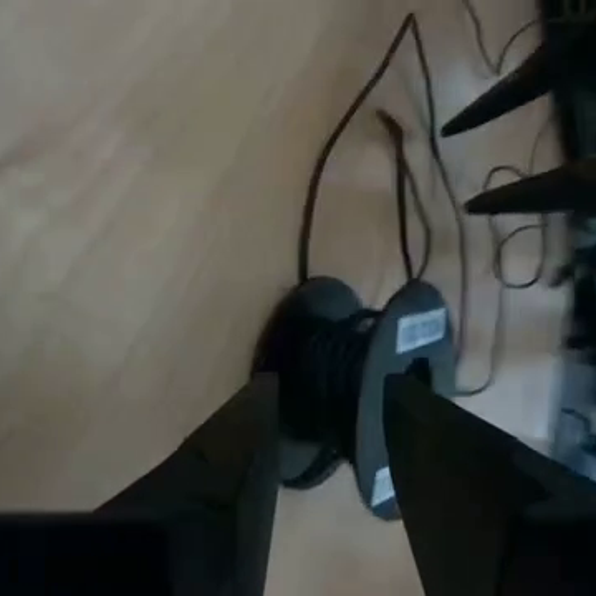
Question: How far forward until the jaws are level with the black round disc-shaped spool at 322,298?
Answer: 6.7 centimeters.

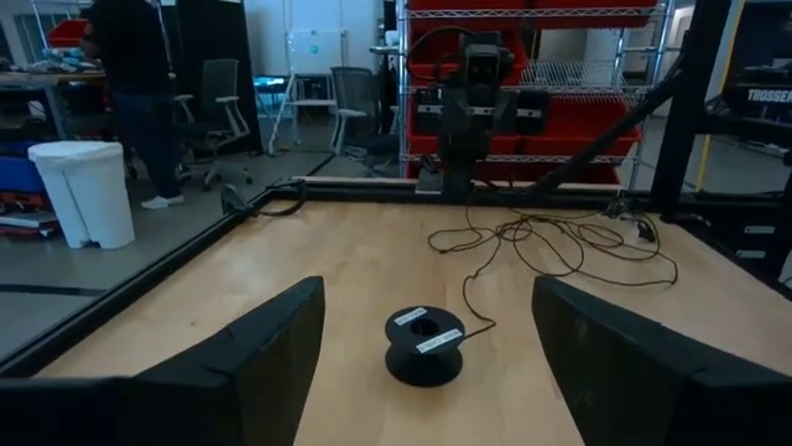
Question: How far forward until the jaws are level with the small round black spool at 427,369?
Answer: 17.6 centimeters.

